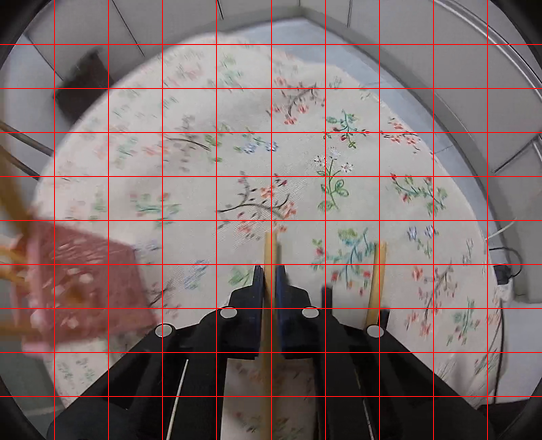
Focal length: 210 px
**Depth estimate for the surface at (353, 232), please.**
The camera is 138 mm from the surface at (353, 232).

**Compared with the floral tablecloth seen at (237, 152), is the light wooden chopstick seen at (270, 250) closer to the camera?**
yes

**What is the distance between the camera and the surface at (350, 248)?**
Around 135 mm.

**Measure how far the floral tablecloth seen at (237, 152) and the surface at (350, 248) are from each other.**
Close to 114 mm.

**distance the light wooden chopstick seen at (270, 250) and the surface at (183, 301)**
76 mm or so.

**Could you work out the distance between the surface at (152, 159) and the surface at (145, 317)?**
Estimated: 137 mm.

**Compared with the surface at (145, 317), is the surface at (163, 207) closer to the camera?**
no

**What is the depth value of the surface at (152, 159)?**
166 mm, roughly.

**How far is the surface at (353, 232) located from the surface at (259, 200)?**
About 71 mm apart.

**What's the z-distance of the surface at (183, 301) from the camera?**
Estimated at 136 mm.

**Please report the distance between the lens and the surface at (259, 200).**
Estimated at 151 mm.

